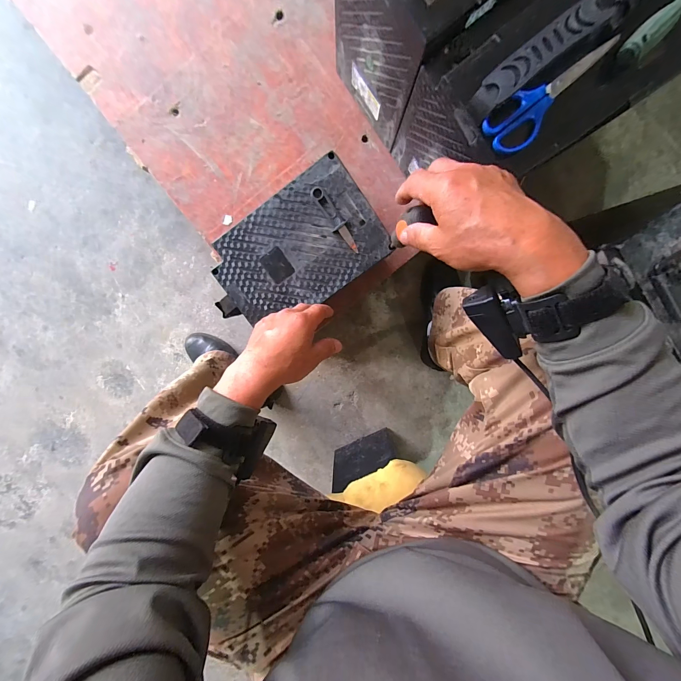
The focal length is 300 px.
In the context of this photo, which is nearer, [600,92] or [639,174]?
[600,92]

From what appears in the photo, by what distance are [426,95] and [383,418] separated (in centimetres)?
66.0

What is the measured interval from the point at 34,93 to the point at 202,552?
1.03 meters

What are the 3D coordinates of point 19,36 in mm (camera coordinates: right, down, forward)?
(-703, -668, 658)

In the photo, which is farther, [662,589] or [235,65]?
[235,65]

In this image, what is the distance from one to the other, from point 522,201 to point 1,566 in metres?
1.48

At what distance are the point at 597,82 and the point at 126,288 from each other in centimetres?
93.4

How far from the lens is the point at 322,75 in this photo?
568 millimetres

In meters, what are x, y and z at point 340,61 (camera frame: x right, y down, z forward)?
(0.000, -0.487, 0.524)

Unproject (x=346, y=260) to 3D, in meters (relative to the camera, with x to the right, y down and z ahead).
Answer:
(0.010, -0.127, 0.476)

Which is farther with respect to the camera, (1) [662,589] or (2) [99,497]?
(2) [99,497]

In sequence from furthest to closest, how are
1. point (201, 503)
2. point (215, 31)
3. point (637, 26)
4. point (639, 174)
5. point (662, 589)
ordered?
point (639, 174)
point (215, 31)
point (637, 26)
point (201, 503)
point (662, 589)

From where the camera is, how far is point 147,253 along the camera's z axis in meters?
0.73

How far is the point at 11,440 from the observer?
2.710 feet

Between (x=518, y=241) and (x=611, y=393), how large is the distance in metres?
0.13

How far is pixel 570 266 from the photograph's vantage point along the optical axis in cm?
21.4

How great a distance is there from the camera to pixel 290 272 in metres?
0.48

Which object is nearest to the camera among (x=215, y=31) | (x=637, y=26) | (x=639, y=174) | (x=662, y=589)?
(x=662, y=589)

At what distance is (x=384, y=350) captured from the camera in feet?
2.51

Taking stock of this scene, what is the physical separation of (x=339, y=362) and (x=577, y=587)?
555mm

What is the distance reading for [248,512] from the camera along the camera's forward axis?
1.204 ft

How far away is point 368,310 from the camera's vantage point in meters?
0.74

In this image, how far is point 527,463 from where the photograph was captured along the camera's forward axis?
1.067ft
